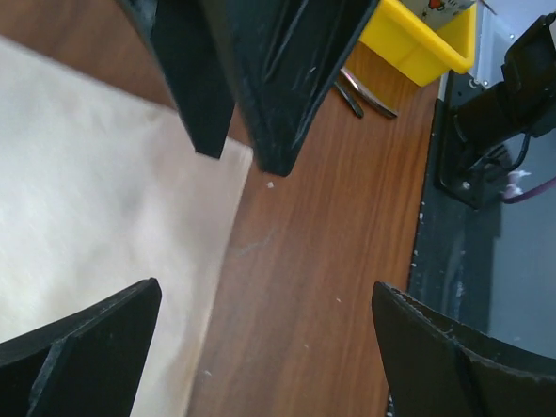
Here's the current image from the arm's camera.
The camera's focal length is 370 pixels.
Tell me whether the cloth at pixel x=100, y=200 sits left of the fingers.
yep
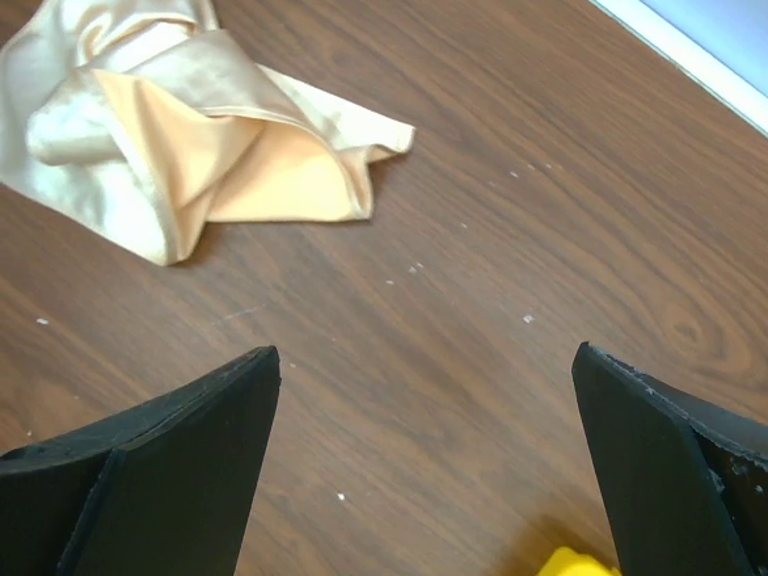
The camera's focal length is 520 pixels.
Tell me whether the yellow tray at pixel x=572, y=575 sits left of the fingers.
nope
